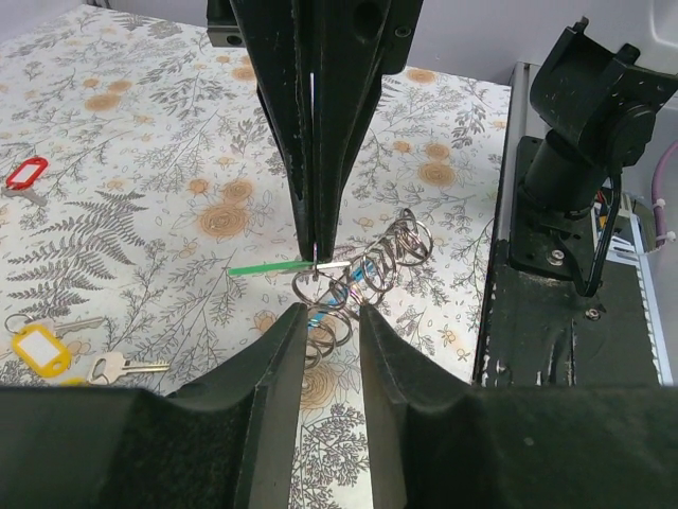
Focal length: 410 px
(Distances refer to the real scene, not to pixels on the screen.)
* **Euclidean pixel (267, 295)–pixel (199, 16):** 59.6cm
* **pixel (329, 404) depth (from camera):** 26.9cm
* **farther one between pixel (199, 16) and pixel (35, 319):** Pixel (199, 16)
* **pixel (83, 436) camera distance:** 3.2cm
* **pixel (35, 319) distance from pixel (329, 404):** 22.5cm
* **range to pixel (239, 205):** 38.7cm
